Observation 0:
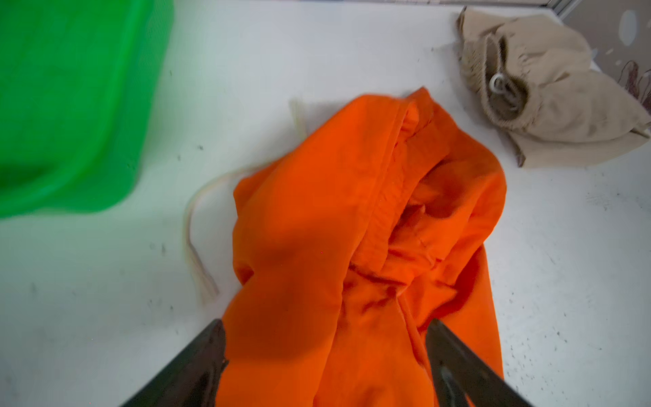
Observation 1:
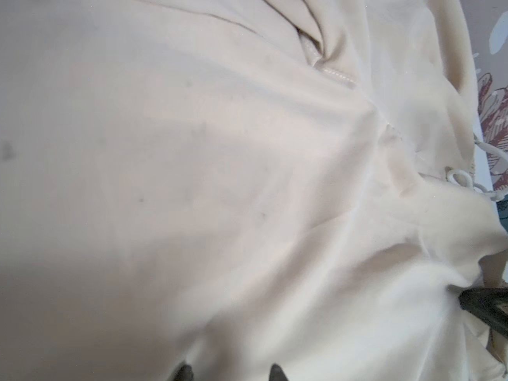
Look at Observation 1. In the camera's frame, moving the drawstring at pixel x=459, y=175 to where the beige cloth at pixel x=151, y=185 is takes 27.5 cm to the left, 3.7 cm down and 18.3 cm back.
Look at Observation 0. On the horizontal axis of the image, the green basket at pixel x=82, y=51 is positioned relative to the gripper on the left.
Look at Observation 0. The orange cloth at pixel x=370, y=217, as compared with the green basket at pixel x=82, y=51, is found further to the right in the image.
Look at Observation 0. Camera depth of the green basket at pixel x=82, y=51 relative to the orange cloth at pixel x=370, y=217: farther.
